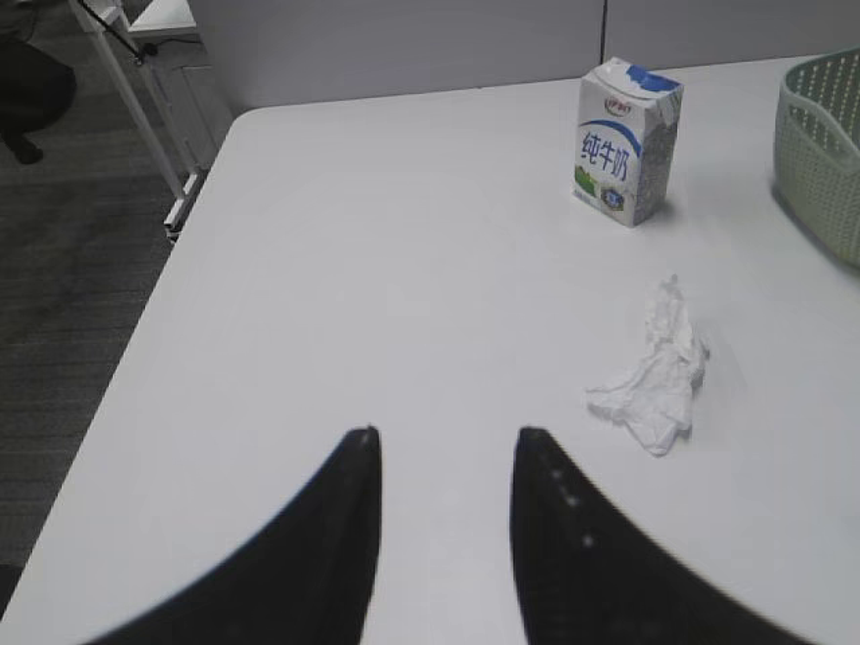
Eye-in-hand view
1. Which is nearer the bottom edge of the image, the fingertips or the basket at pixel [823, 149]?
the fingertips
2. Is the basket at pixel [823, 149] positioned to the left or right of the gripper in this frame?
right
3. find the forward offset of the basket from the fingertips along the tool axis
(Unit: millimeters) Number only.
318
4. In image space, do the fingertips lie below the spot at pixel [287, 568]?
no
